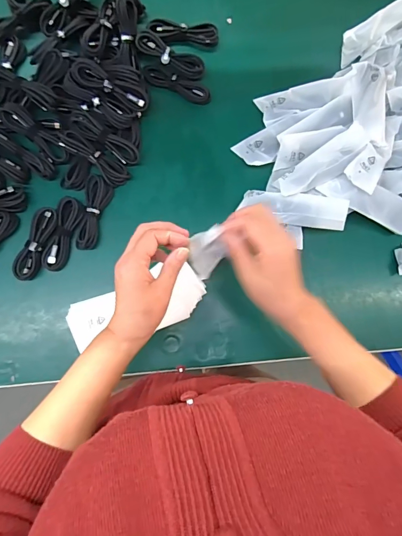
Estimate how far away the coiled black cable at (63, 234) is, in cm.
53.3
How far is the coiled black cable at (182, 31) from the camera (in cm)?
57.5
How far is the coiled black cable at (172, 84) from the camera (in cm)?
57.2
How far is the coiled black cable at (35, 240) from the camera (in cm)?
52.5
